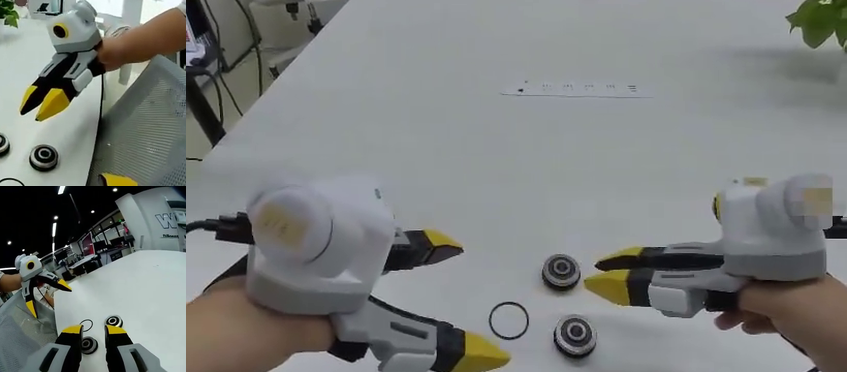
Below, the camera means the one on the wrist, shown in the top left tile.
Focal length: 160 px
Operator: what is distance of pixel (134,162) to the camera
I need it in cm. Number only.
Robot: 23.1
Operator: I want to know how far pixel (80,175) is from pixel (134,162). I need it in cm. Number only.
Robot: 8.6
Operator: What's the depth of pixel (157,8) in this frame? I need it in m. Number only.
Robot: 4.602
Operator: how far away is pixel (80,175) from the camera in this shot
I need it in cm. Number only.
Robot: 22.6
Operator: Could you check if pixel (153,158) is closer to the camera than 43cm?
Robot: yes
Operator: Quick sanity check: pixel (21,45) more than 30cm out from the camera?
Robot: yes
